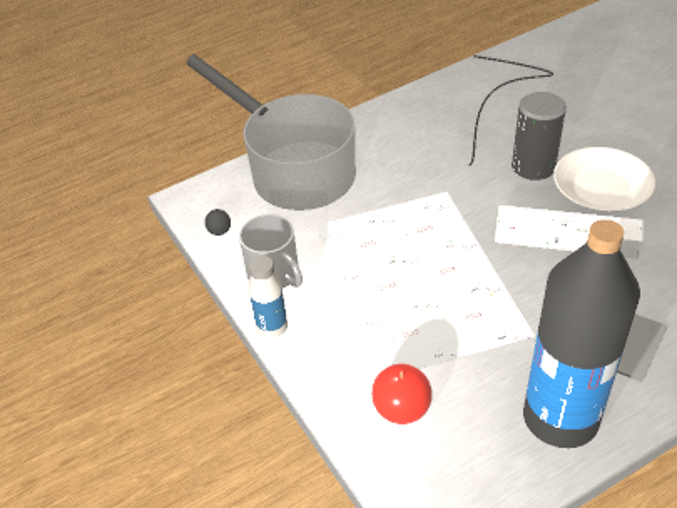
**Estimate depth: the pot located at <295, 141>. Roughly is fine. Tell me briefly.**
Roughly 1.4 meters from the viewpoint.

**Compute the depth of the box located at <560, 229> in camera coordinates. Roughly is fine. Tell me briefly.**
It's roughly 1.2 meters from the lens.

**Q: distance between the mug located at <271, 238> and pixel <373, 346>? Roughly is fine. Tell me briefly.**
My estimate is 0.2 meters.

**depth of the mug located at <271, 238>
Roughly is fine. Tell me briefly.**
Depth: 1.2 meters.

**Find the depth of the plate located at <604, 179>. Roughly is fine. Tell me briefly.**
The plate located at <604, 179> sits about 1.3 meters away.

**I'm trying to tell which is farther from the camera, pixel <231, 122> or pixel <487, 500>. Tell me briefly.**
The more distant is pixel <231, 122>.

